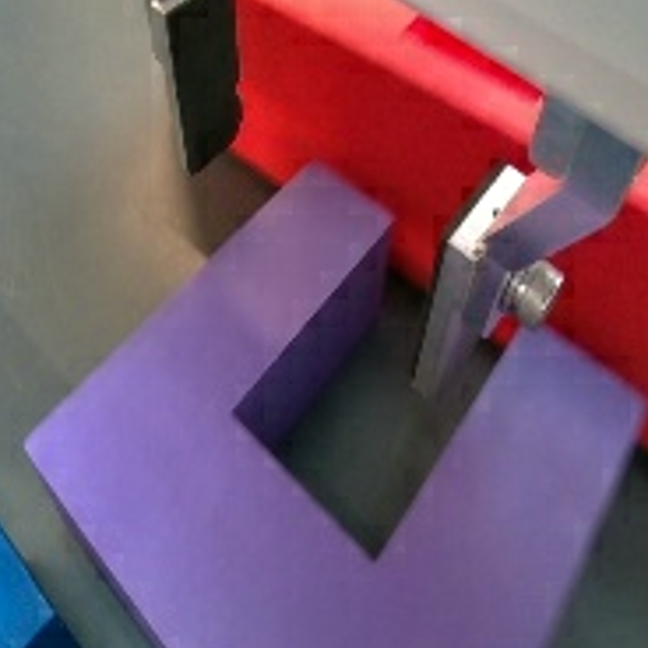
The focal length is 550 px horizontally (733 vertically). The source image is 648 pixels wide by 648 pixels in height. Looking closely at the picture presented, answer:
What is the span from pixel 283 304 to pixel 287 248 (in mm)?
15

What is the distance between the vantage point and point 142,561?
0.102 m

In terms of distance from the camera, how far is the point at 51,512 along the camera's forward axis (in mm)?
137

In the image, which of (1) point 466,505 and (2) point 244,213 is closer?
(1) point 466,505

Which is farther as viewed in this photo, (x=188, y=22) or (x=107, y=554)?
(x=188, y=22)

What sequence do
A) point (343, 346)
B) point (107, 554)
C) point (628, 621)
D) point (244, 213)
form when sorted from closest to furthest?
point (107, 554) < point (628, 621) < point (343, 346) < point (244, 213)

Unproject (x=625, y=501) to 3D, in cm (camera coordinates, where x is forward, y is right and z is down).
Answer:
(15.0, 8.0, 3.6)

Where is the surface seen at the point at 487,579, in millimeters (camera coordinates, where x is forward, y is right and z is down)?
(106, 31, 37)

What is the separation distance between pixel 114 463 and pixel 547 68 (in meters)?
0.095

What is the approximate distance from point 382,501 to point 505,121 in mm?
78

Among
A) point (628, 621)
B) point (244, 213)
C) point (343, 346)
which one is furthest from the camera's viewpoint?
point (244, 213)

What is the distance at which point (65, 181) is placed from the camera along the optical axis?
203mm

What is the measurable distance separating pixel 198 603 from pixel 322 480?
54 millimetres

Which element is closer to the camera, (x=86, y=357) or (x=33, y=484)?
(x=33, y=484)

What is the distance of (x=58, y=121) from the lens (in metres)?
0.221

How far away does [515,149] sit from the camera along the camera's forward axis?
139mm

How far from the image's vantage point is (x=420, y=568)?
106 mm

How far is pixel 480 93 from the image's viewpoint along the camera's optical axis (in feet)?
0.475

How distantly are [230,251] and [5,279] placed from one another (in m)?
0.088

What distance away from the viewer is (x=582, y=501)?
0.379ft

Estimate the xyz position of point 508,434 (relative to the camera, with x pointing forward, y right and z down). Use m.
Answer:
(0.123, 0.040, 0.018)

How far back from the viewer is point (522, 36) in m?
0.068

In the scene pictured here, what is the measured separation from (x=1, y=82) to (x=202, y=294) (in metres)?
0.164
